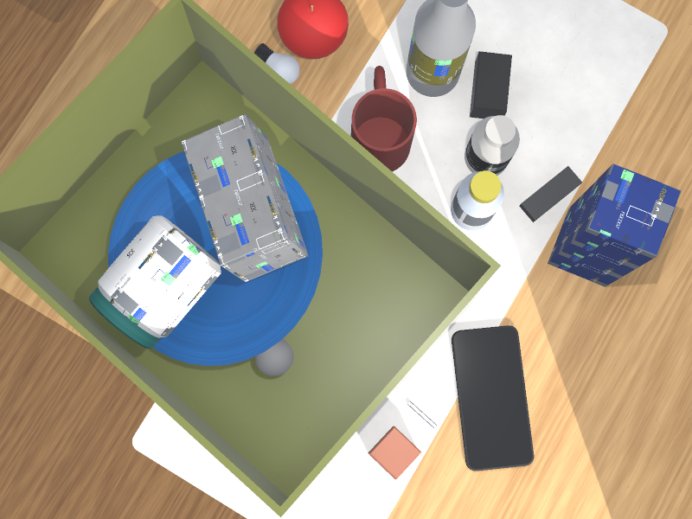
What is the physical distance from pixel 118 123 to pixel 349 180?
247mm

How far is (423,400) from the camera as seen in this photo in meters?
1.15

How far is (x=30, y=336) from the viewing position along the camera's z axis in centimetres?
204.2

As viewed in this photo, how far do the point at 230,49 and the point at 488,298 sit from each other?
375 millimetres

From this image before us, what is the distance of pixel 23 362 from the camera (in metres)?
2.03

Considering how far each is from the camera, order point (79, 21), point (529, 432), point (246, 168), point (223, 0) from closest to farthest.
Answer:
point (246, 168) → point (529, 432) → point (223, 0) → point (79, 21)

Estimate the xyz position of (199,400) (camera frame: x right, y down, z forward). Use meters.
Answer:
(-0.153, 0.147, 1.143)

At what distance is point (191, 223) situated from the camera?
3.807 ft

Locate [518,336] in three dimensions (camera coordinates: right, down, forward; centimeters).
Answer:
(18.2, 8.1, 115.3)

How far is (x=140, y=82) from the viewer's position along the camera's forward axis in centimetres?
110.6

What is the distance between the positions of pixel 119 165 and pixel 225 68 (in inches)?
6.20

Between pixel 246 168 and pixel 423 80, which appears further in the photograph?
pixel 423 80

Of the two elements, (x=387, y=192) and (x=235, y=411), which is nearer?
(x=387, y=192)

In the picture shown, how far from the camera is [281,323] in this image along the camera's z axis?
111.8cm

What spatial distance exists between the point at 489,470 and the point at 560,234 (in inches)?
10.20

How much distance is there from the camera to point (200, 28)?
1.08 metres

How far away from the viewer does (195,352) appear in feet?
3.71
